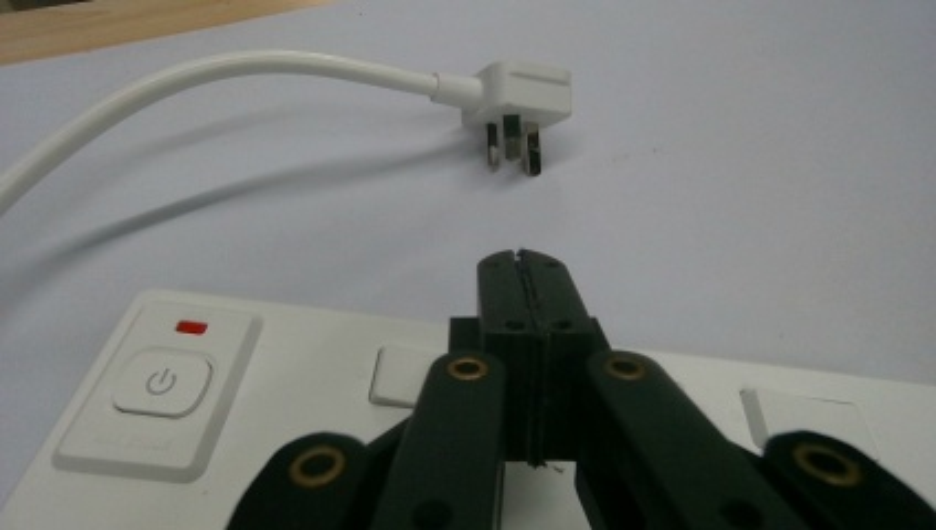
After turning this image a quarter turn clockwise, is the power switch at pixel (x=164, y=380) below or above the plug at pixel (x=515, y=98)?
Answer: above
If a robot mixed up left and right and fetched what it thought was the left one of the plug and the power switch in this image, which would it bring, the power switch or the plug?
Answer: the plug
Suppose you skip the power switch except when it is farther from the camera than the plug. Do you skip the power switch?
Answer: yes
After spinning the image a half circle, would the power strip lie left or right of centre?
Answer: right
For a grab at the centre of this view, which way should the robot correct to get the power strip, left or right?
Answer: left
